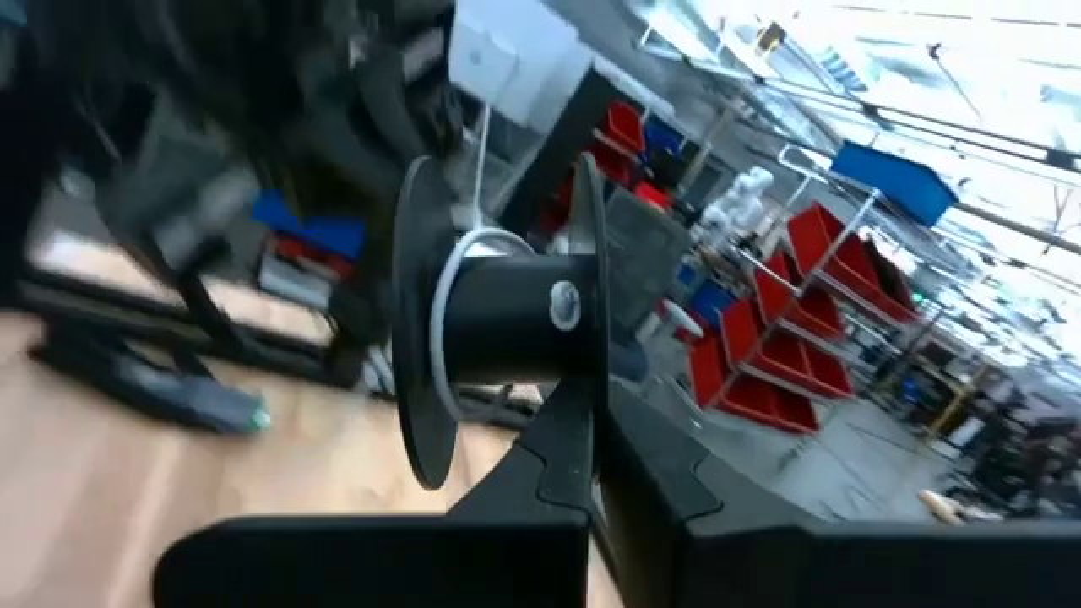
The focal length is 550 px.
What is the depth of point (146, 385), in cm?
55.0
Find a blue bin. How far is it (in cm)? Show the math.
Pixel: (906, 179)
Edge pixels: (843, 146), (946, 208)
Apparent span = sqrt((946 - 843)^2 + (208 - 146)^2) = 120 px
Real span ≈ 61.2 cm
Depth = focal length * real span / apparent span = 550 * 61.2 / 120 = 280.5 cm
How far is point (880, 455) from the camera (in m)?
5.001
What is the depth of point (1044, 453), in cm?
402.9
